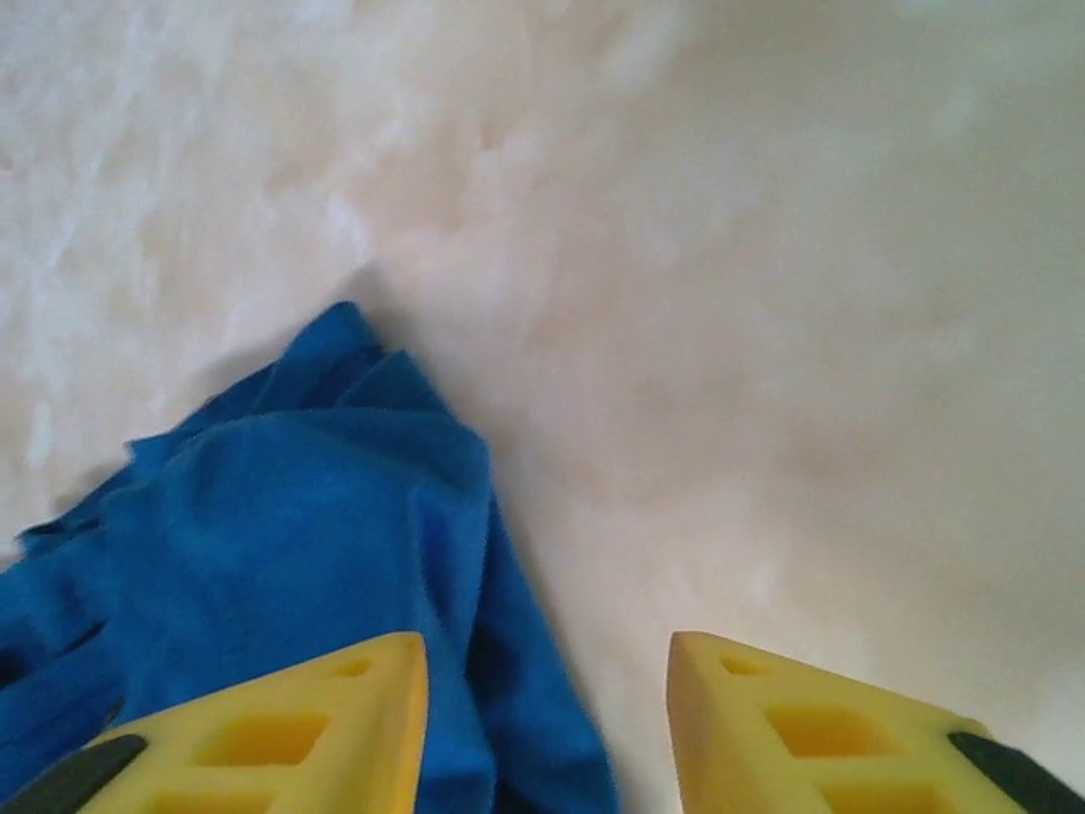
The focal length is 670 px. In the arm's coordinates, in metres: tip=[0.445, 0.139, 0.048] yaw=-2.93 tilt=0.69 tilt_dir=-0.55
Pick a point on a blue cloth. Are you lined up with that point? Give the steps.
Blue cloth: at (314, 516)
Going straight down, the gripper lands at: (645, 603)
Gap right in the picture ≈ -0.060 m
Gap up in the picture ≈ 0.015 m
Picture right, in the arm's axes = (cos(yaw), sin(yaw)) = (cos(-2.93), sin(-2.93)) = (-0.978, -0.210)
Picture up, in the arm's axes = (-sin(yaw), cos(yaw)) = (0.210, -0.978)
Move = gap right · picture right + gap up · picture up = -0.060 · (-0.978, -0.210) + 0.015 · (0.210, -0.978) = (0.062, -0.002) m
Goal = tip + move = (0.445, 0.139) + (0.062, -0.002) = (0.507, 0.137) m
Distance to move = √(0.062² + (-0.002)²) = 0.062 m
Lined up (within 0.02 m)? 0.062 ≥ 0.02, so no
